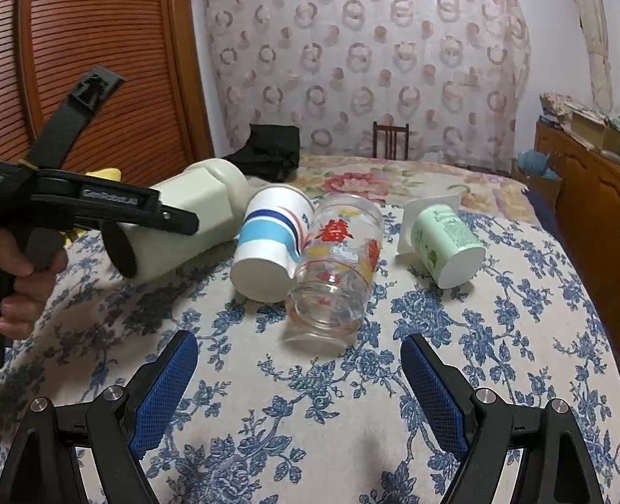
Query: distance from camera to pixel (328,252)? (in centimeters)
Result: Around 18.8cm
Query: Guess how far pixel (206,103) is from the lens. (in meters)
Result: Around 1.930m
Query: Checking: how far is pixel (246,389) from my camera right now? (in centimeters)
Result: Around 16.5cm
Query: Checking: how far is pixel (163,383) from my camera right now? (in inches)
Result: Around 3.0in
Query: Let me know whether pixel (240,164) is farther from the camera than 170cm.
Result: No
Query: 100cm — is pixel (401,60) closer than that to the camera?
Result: No
